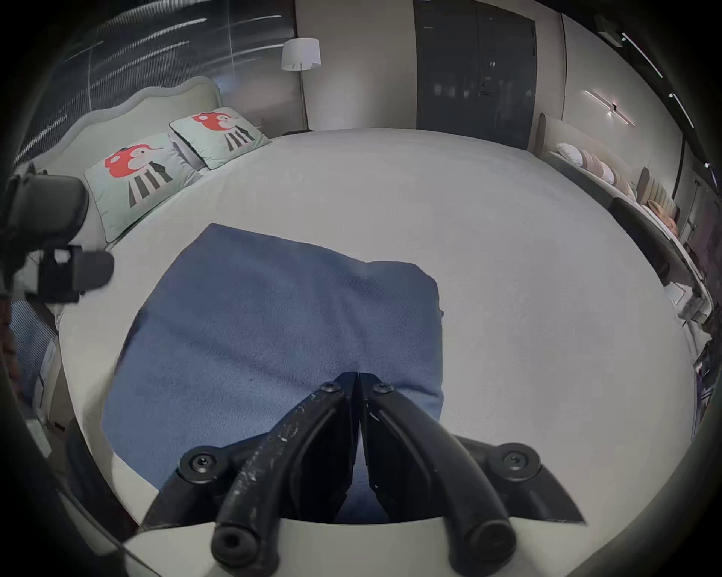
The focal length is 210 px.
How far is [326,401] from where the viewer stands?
0.077 meters

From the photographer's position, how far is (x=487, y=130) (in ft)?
5.851

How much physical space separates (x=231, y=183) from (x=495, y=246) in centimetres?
55.6

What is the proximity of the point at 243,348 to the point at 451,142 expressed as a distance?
0.910 meters

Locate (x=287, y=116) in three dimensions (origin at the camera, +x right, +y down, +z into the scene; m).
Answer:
(-0.799, -1.885, 1.743)

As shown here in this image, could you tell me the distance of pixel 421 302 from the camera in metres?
0.155

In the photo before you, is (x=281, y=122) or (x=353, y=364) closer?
(x=353, y=364)

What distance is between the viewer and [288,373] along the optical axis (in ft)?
0.404

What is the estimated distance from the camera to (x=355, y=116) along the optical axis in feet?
6.620

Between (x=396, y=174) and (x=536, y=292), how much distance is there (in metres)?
0.301

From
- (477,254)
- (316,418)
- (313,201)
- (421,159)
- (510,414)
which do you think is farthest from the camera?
(421,159)

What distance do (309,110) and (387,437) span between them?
3.053 metres

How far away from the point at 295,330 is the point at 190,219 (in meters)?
0.360

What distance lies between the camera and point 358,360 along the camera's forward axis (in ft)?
0.419

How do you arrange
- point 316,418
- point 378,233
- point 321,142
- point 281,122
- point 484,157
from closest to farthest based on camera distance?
point 316,418 < point 378,233 < point 484,157 < point 321,142 < point 281,122

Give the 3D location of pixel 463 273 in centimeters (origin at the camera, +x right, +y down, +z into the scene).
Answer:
(9.2, -1.4, 17.7)

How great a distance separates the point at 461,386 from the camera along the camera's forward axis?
4.54 inches

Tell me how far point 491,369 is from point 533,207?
0.324m

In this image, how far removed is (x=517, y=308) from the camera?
0.148 meters

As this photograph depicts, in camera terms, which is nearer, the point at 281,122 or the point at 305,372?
the point at 305,372

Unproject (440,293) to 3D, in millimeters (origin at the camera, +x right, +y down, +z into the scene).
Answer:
(64, 3, 165)

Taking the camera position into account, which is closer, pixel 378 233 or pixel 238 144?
pixel 378 233

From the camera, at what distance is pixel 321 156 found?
489 millimetres
